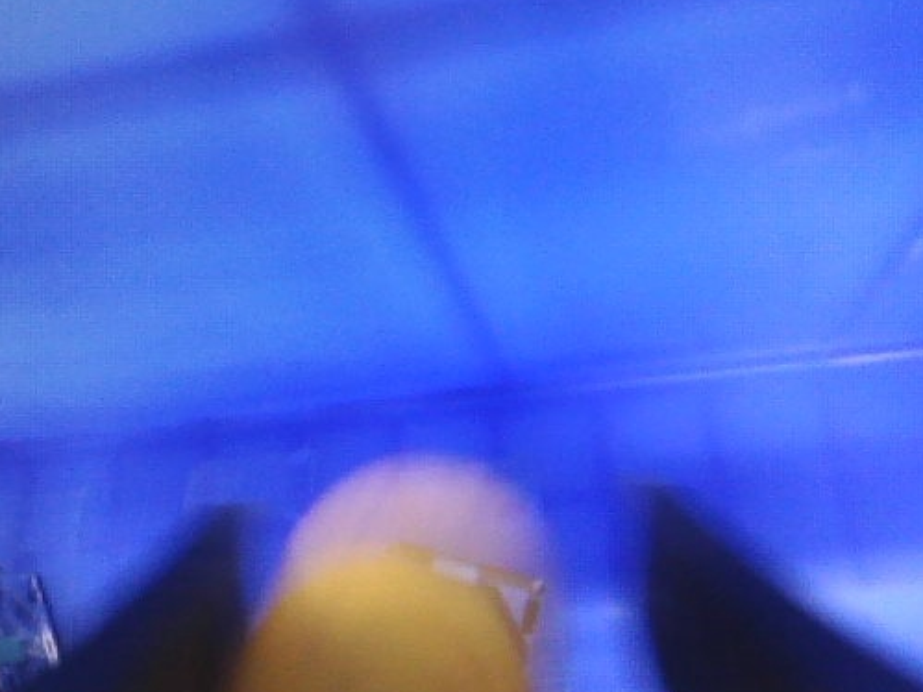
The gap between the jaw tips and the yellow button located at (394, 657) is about 0.014 meters.
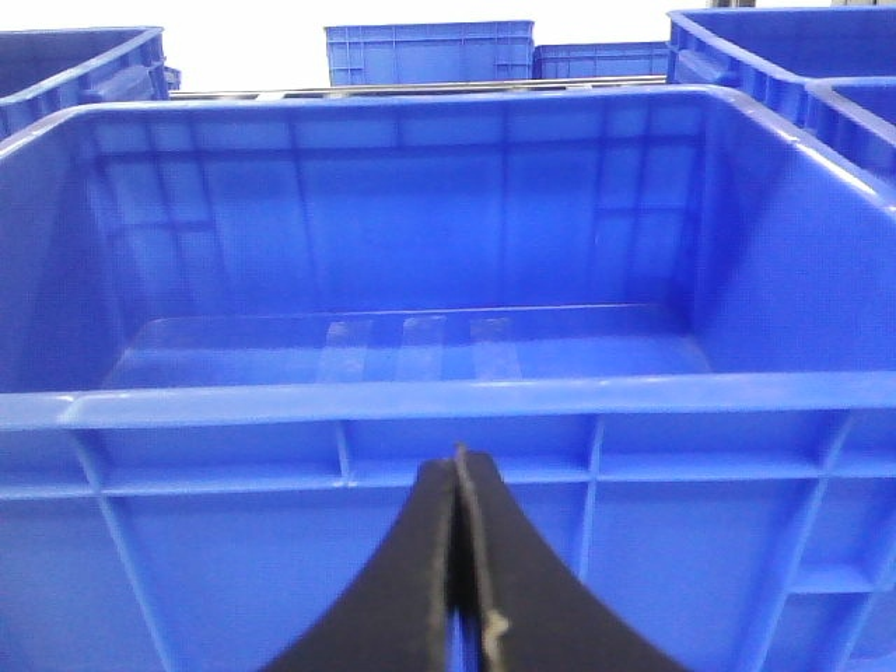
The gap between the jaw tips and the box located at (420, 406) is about 0.059 meters.
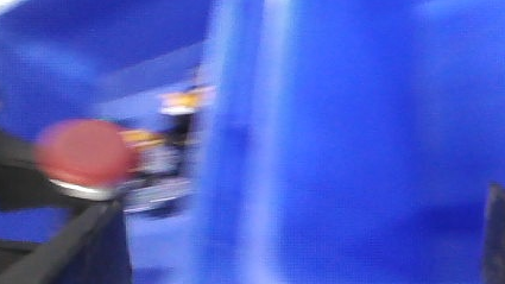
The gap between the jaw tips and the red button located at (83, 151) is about 0.164 meters.
